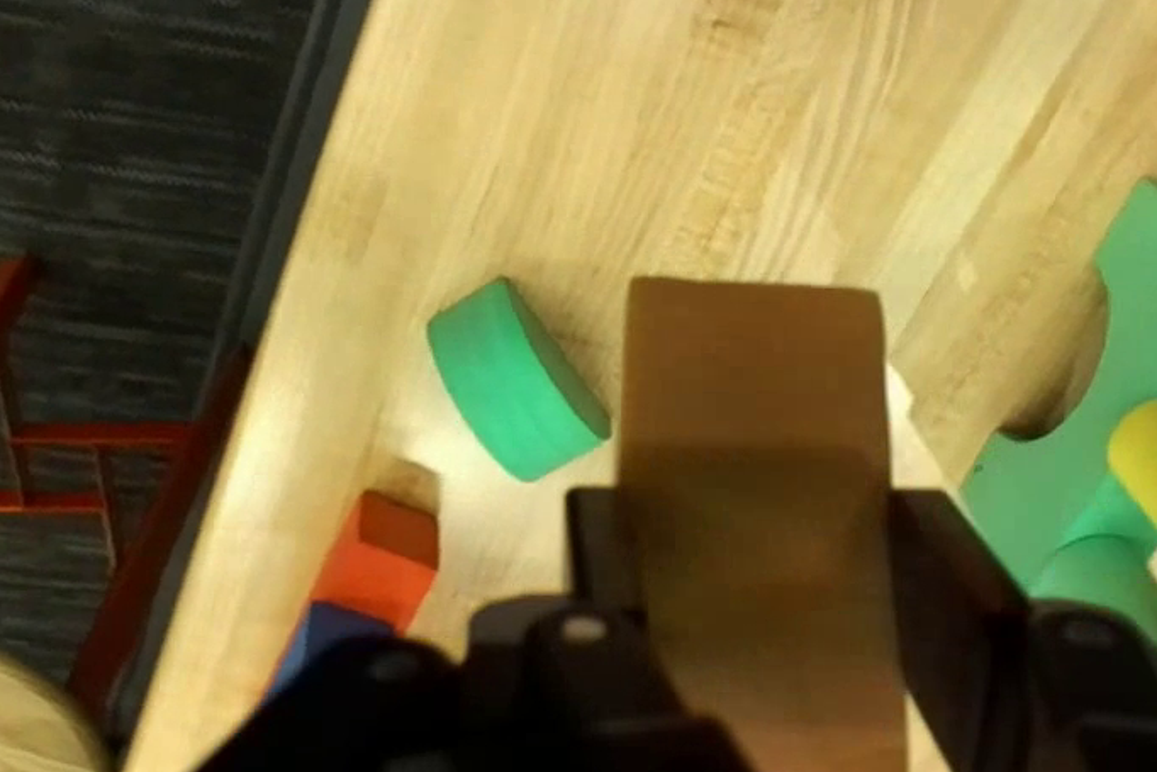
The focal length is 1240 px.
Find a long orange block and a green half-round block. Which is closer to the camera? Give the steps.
Long orange block: pixel (755, 384), depth: about 17.9 cm
Green half-round block: pixel (514, 384), depth: about 45.7 cm
Compare the depths: 17.9 < 45.7
Closer to the camera: long orange block
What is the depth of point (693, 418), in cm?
17.7
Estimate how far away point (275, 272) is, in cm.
150.6
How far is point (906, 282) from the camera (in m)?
0.490
